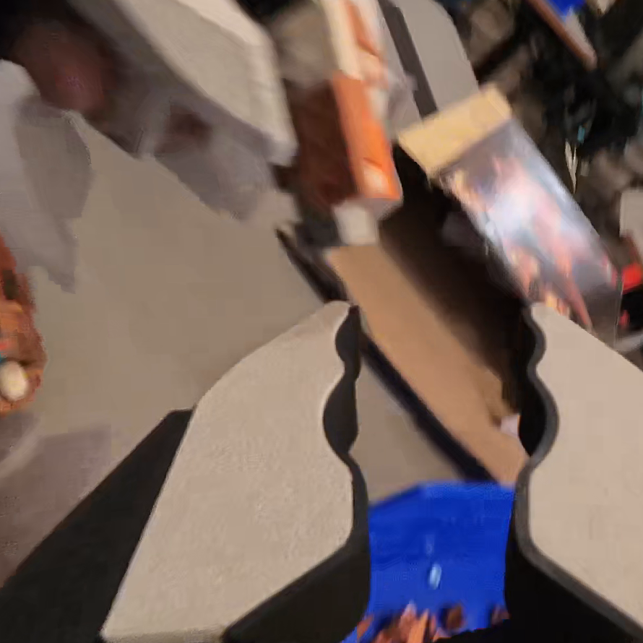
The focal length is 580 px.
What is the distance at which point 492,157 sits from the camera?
1.672 feet

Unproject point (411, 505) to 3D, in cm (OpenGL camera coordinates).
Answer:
(3.8, -7.5, -23.2)

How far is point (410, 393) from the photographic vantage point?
1.284 ft

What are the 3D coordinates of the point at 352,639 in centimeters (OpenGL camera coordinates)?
(1.5, -13.0, -23.6)

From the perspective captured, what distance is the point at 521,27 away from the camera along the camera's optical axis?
2.420 metres

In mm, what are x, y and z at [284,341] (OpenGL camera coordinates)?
(-6, -4, -114)

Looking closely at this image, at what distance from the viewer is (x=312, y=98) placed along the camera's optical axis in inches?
4.97

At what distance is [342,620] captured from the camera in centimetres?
7.4

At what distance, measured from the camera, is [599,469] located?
0.251 feet

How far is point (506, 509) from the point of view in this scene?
27.9cm

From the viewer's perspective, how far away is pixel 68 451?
0.857 ft

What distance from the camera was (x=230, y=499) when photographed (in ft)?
0.265
